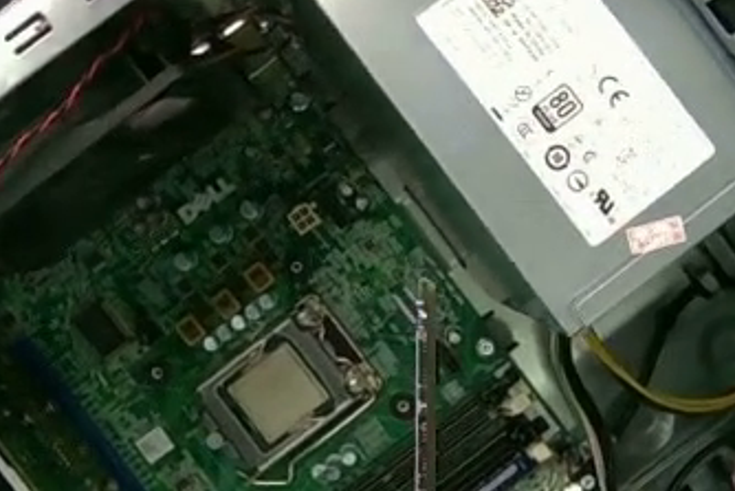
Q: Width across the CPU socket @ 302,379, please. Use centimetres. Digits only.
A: 6.6
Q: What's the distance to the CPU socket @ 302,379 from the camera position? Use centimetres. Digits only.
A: 36.7
